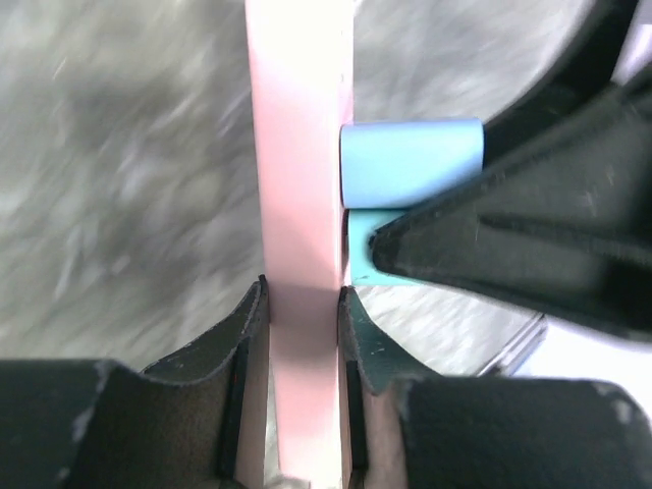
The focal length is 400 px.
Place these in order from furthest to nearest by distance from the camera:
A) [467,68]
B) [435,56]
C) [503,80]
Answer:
[503,80] > [467,68] > [435,56]

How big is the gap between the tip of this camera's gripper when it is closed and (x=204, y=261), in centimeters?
5.9

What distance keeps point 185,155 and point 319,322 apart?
8.7 cm

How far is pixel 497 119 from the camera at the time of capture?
147 millimetres

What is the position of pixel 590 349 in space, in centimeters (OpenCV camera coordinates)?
(42.1, 16.3, 62.5)

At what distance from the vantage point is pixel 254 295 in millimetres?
128

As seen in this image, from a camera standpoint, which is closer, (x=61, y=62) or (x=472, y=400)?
(x=472, y=400)

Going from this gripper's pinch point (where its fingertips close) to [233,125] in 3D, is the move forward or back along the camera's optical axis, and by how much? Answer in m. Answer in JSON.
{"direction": "forward", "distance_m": 0.025}

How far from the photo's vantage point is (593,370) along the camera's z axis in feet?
2.058

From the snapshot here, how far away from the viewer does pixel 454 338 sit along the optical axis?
1.340ft

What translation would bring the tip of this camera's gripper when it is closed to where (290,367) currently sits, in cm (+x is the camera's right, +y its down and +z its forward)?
(-0.7, 2.8, 0.2)

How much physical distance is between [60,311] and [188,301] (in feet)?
0.165

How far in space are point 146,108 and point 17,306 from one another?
82mm

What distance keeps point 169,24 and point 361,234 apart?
10.5 cm

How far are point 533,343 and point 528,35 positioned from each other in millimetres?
482

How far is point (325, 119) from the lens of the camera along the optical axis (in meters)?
0.114

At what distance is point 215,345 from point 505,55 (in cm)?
35.3

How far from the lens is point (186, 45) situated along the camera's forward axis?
0.151 metres

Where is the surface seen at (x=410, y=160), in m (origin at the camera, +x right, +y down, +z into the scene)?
(0.025, -0.026, 0.118)

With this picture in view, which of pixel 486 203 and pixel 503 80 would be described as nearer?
pixel 486 203

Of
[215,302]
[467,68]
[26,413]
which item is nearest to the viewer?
[26,413]

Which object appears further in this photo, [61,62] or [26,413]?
[61,62]

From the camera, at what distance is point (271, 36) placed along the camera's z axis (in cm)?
10.8

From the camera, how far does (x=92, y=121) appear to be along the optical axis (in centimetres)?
13.6

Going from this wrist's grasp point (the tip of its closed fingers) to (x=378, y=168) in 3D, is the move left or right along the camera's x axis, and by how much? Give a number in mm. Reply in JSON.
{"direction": "right", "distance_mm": 22}

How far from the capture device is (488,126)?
5.79 inches

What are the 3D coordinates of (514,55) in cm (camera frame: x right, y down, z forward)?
(16.6, -16.7, 34.5)
